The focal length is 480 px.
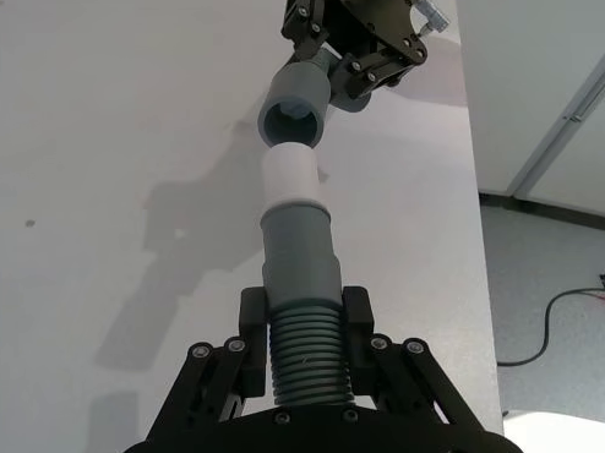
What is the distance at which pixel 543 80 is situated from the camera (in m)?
1.032

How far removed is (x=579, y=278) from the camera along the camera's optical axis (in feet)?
4.223

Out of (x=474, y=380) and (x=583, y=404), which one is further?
(x=583, y=404)

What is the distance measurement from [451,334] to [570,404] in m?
0.918

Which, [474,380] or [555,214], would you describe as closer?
[474,380]

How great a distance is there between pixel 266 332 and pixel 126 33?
16.70 inches

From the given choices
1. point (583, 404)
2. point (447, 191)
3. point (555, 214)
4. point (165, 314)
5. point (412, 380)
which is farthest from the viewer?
point (555, 214)

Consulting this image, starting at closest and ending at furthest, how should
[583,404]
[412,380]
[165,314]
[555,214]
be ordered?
[412,380]
[165,314]
[583,404]
[555,214]

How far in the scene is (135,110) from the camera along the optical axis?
0.407 m

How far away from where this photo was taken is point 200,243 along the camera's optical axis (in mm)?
332

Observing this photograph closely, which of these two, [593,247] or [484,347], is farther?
[593,247]

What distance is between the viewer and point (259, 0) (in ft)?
1.948

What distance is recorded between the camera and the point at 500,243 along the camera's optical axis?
51.53 inches

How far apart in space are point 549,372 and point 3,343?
112.4 cm

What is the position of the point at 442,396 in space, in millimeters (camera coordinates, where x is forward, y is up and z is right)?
(137, -49, 40)

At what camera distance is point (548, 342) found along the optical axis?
1128mm

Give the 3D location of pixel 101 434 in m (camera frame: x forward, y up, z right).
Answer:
(0.231, -0.103, -0.100)

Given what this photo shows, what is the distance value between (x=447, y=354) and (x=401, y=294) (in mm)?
50

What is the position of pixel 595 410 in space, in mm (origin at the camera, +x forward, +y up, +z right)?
(1038, -402, 639)

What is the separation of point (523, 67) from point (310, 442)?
3.551 ft

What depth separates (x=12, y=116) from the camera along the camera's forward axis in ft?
1.189

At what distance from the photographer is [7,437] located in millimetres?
218

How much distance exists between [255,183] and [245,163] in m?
0.023
